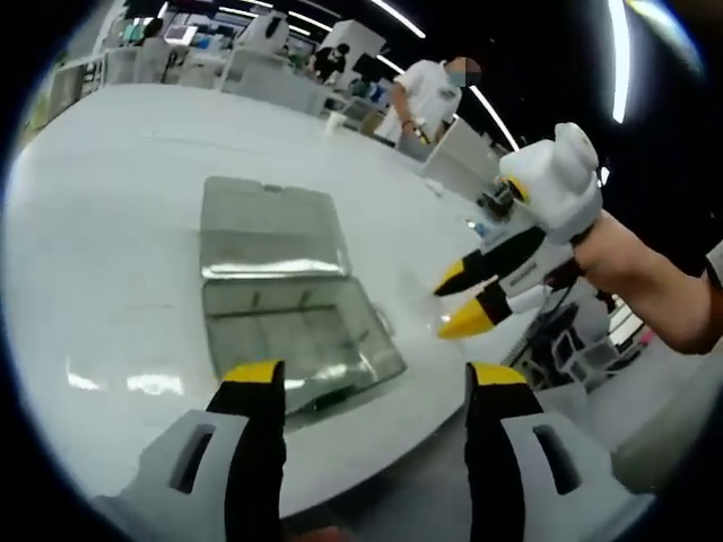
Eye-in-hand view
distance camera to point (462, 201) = 135.7 centimeters
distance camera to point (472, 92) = 365.8 centimeters
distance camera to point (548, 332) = 211.7 centimeters
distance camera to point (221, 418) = 5.5 centimeters
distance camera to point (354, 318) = 26.2 centimeters
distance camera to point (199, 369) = 14.7 centimeters
